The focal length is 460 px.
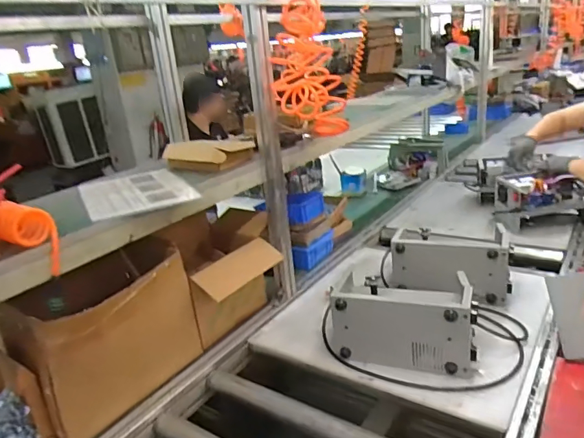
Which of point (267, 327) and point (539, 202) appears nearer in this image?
point (267, 327)

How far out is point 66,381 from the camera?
0.806 metres

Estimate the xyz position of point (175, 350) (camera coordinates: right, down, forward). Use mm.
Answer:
(-256, 289, 1006)

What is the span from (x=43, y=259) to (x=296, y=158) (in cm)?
72.8

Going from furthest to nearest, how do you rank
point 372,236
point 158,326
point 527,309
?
point 372,236
point 527,309
point 158,326

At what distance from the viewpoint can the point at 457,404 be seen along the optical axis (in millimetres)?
842

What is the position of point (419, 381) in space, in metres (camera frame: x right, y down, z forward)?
(0.260, 0.333, 0.934)

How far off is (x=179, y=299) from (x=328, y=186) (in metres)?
1.304

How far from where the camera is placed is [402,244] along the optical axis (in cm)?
118.2

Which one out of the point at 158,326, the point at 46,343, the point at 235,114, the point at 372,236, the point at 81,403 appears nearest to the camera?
the point at 46,343

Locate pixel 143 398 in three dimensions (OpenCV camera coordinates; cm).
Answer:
(-30.5, 36.9, 93.9)

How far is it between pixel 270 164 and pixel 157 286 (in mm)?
410

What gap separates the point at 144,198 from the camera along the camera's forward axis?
3.061 feet

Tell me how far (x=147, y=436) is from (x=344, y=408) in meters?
0.748

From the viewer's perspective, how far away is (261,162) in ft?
3.797

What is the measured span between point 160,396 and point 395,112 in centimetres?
153.9

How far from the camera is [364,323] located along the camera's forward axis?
3.161 feet

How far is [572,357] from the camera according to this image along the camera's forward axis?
2.965 feet

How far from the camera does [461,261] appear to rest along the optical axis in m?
1.129

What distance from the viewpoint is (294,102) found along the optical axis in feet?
3.678

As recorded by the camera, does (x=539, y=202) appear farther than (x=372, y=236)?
No

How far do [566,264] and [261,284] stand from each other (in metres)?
0.849
